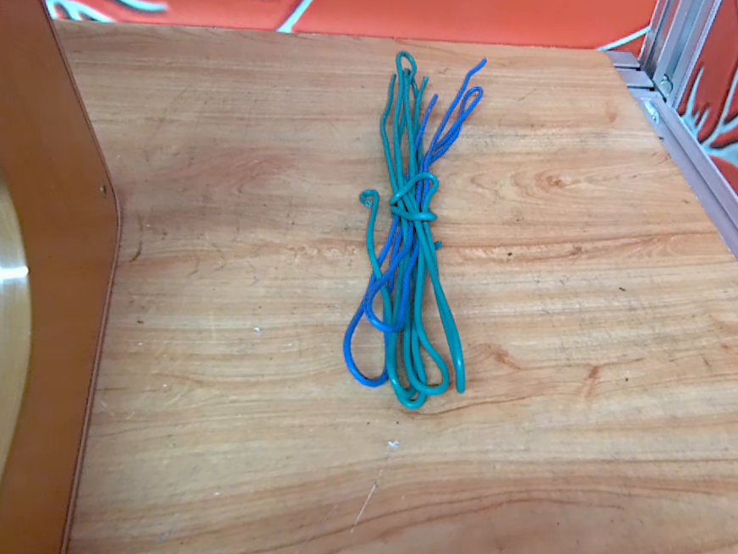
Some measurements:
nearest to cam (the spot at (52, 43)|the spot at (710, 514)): spot at (710, 514)
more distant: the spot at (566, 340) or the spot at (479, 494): spot at (566, 340)
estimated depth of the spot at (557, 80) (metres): 0.392
